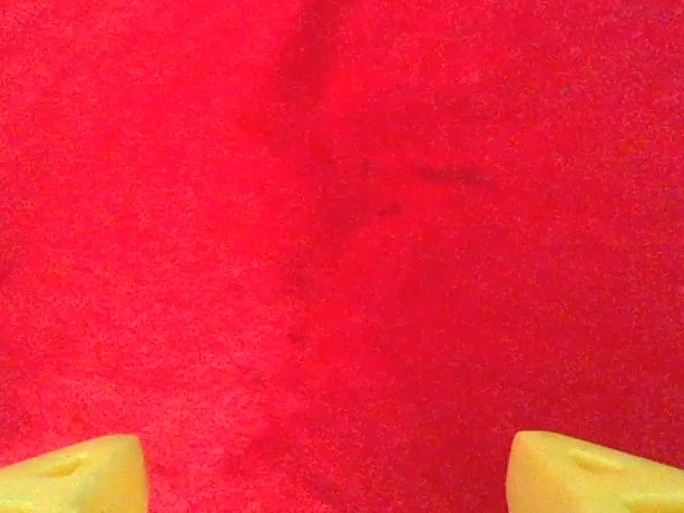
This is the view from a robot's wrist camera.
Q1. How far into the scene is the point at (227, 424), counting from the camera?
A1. roughly 18.3 centimetres

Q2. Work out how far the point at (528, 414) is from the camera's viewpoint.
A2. roughly 15.6 centimetres

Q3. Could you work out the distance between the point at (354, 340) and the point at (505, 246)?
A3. roughly 4.9 centimetres

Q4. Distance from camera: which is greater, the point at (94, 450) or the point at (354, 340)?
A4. the point at (354, 340)

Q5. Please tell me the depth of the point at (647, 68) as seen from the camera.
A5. roughly 15.4 centimetres

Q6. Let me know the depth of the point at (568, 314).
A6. roughly 15.5 centimetres

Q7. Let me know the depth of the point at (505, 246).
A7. roughly 16.1 centimetres

